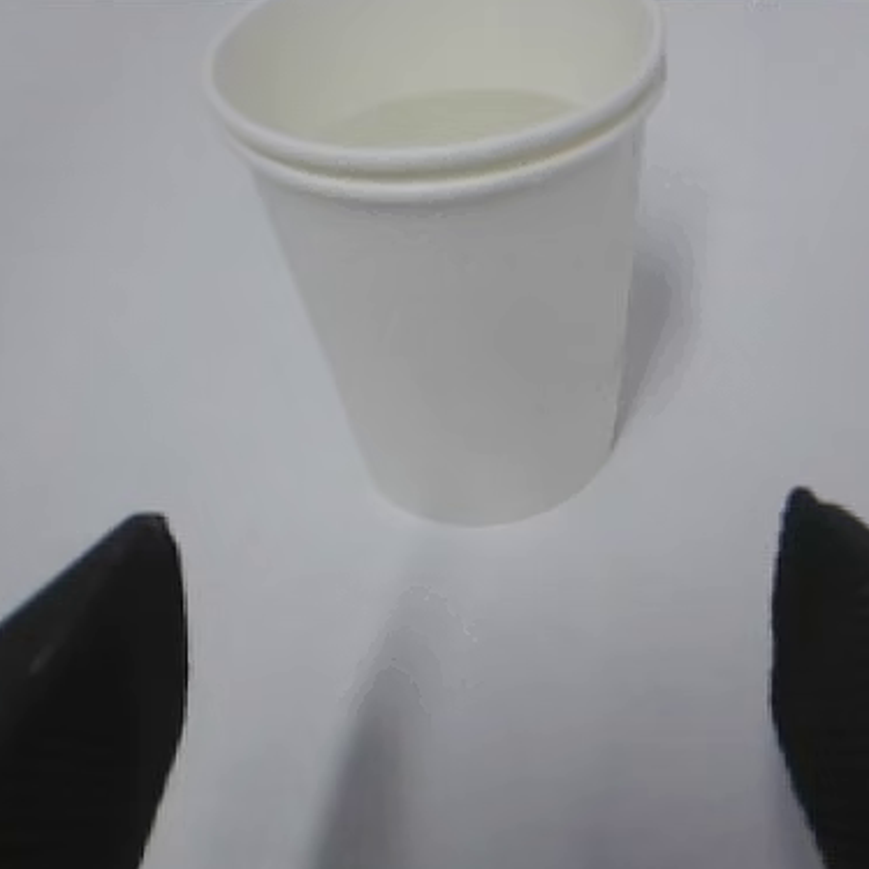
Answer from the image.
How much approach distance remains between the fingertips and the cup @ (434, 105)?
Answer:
4.6 inches
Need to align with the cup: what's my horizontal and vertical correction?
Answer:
left: 0.2 inches, up: 1.0 inches
